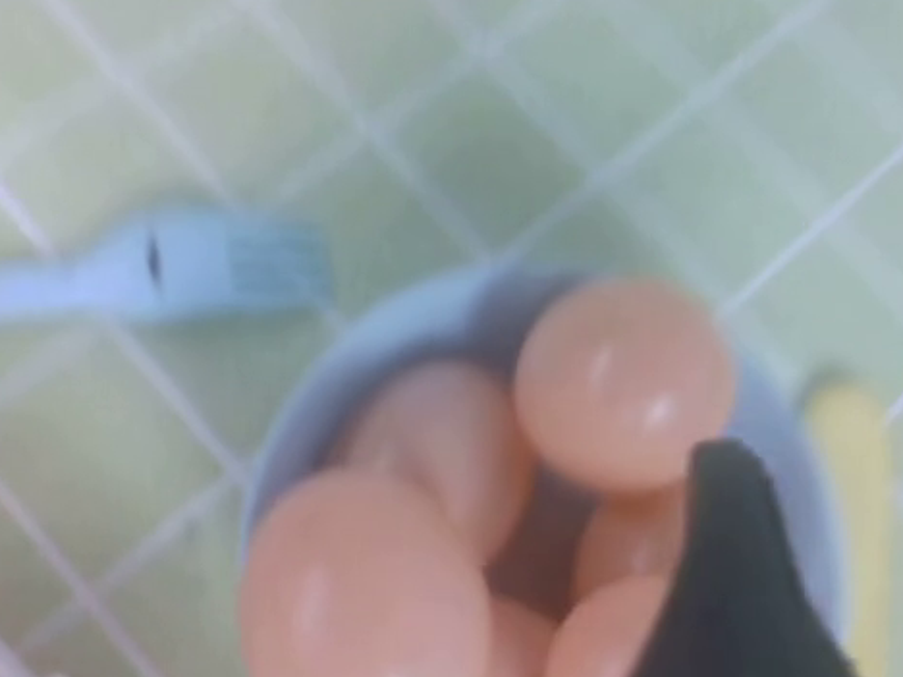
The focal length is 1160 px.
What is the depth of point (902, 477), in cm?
30.6
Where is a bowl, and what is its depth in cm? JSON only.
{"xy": [477, 311], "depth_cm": 25.5}
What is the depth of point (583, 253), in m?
0.31
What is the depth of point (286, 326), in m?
0.29
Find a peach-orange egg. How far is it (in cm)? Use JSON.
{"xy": [361, 587], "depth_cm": 20.3}
